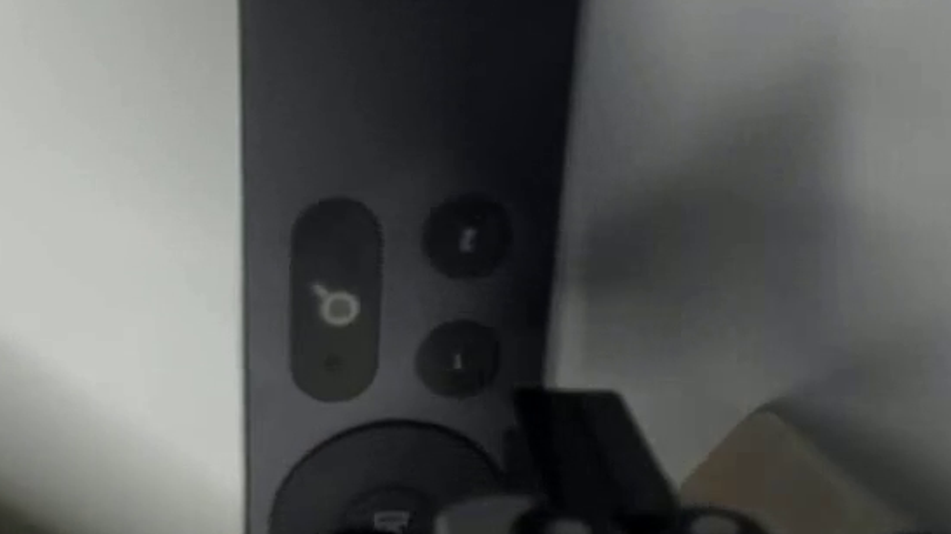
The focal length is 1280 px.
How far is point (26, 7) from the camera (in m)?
0.170
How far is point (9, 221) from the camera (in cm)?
18.3
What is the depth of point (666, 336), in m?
0.202
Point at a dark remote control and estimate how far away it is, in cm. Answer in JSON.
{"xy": [408, 101], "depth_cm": 17.6}
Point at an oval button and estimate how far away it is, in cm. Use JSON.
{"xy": [338, 301], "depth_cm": 18.8}
